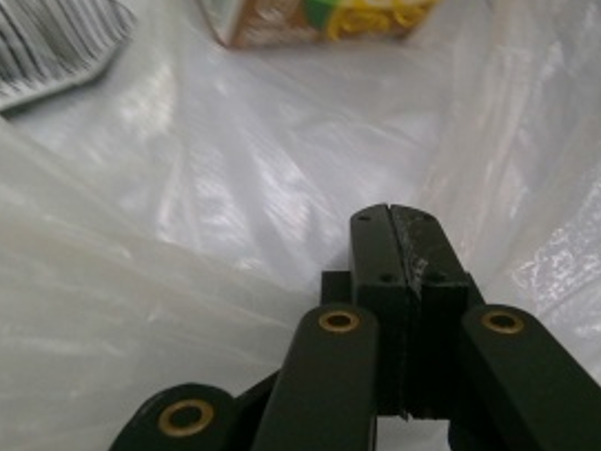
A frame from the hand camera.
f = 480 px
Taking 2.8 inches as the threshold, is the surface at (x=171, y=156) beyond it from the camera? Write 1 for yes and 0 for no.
1
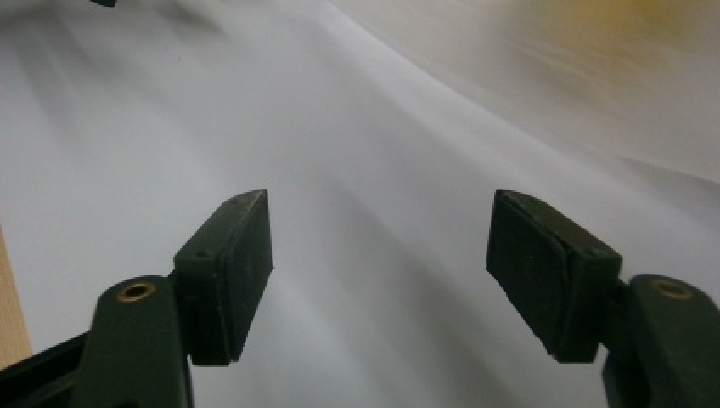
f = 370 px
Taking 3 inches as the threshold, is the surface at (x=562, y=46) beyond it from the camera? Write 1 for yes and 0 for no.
1
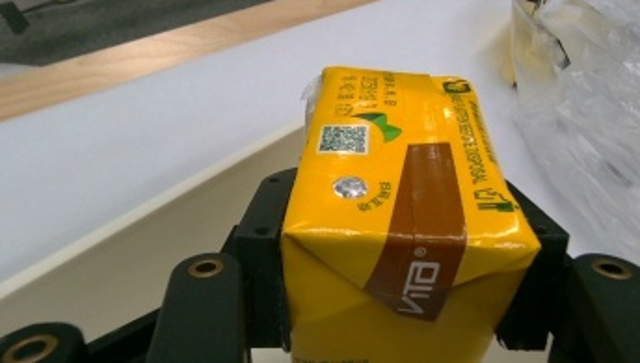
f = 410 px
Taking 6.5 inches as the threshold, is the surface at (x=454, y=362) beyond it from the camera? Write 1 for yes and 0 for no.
0
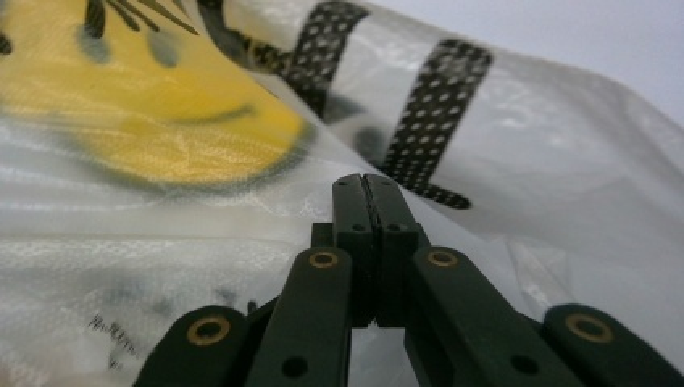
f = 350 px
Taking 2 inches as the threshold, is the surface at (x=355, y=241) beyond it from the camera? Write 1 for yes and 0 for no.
1
